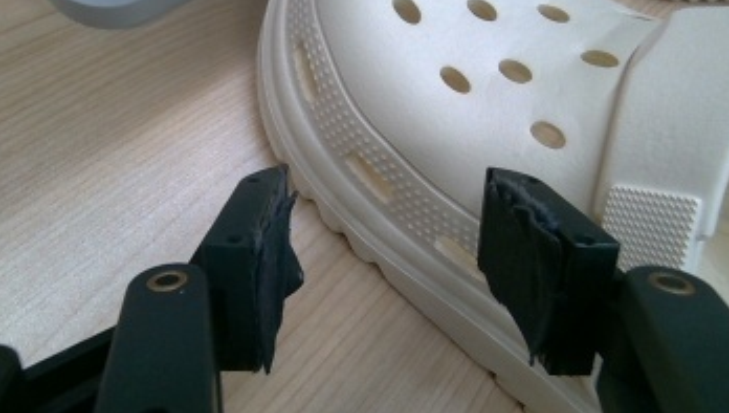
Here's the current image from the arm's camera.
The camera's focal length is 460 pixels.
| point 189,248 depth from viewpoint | 5.8 inches. |
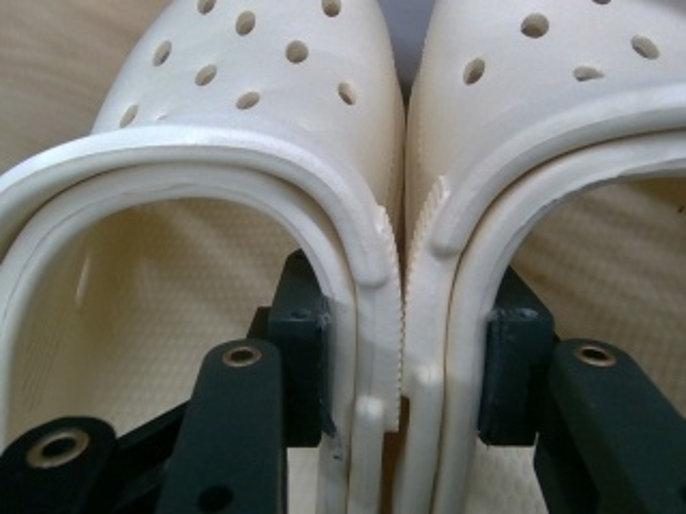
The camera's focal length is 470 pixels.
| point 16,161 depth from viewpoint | 10.4 inches. |
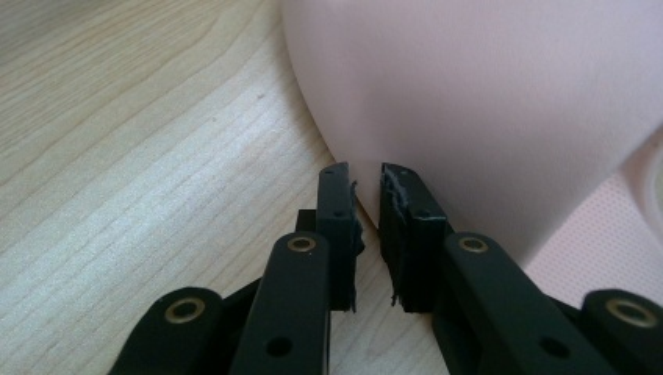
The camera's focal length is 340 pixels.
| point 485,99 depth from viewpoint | 2.9 inches. |
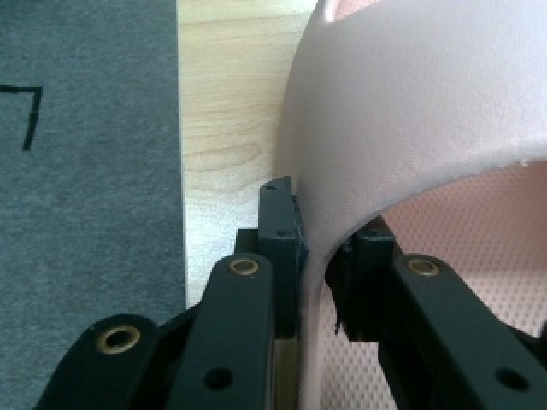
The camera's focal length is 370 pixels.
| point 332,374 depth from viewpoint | 4.1 inches. |
